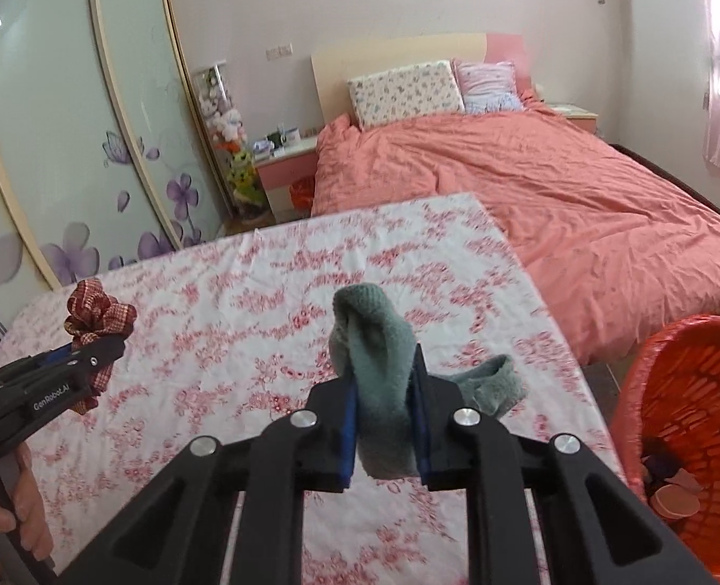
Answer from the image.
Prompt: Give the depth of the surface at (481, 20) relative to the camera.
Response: 1559mm

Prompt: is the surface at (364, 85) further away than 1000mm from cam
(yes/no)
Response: Yes

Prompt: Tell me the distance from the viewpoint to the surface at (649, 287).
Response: 505mm

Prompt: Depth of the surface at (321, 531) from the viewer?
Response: 165mm

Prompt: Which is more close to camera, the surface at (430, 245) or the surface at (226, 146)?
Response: The surface at (430, 245)

